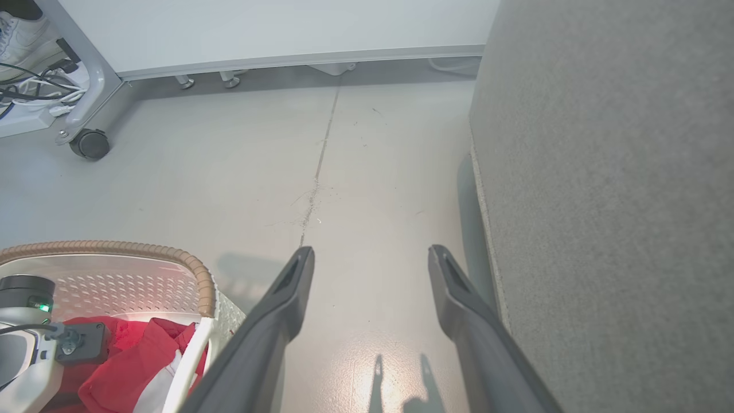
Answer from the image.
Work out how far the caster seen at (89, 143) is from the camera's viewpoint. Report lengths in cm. 52.3
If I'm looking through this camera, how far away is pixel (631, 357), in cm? 9.9
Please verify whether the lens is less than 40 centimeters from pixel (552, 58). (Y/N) Y
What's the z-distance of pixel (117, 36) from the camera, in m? 0.507
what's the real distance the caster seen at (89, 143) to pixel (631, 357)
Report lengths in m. 0.775
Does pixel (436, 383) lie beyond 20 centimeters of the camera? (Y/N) Y
